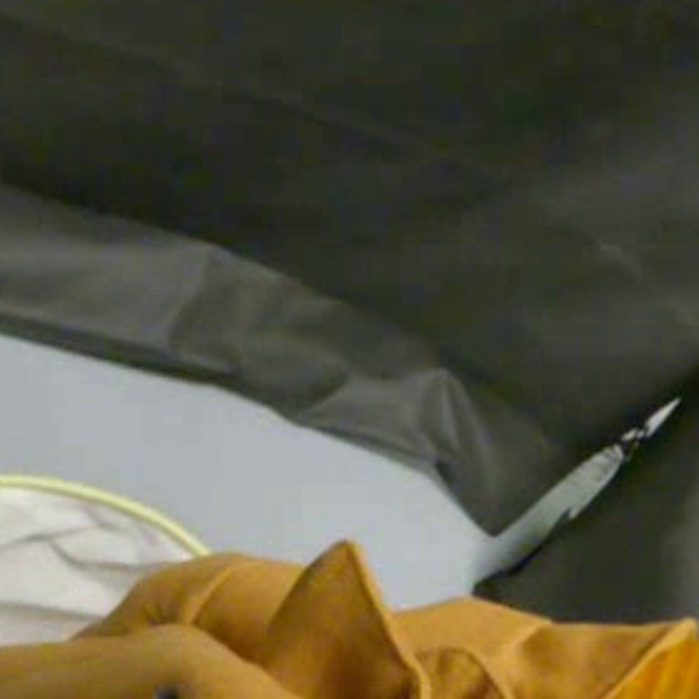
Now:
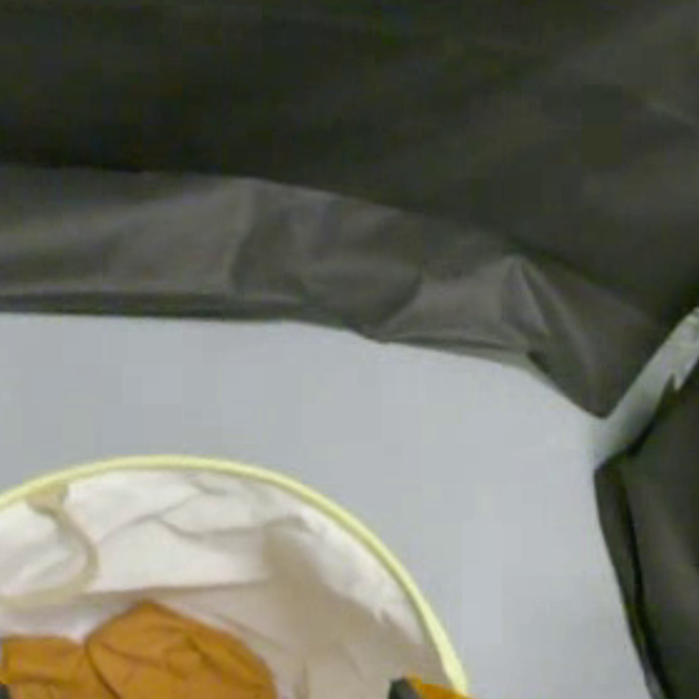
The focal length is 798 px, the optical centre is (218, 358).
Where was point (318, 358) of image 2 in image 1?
[235, 426]
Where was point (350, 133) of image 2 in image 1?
[313, 219]
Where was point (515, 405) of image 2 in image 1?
[412, 508]
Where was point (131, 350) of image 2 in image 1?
[55, 382]
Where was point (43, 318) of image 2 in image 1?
out of view
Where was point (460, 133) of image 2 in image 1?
[416, 238]
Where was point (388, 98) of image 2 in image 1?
[356, 193]
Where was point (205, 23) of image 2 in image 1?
[205, 89]
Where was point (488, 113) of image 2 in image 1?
[447, 225]
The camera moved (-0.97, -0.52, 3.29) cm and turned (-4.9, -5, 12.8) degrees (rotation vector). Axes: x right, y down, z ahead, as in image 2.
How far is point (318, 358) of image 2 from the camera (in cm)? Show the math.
Match in image 1: (235, 426)
Lens distortion: too large to triangulate
Estimated depth ≈ 128.6 cm
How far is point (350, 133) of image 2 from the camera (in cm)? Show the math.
Match in image 1: (313, 219)
Lens distortion: too large to triangulate
Estimated depth ≈ 82.7 cm
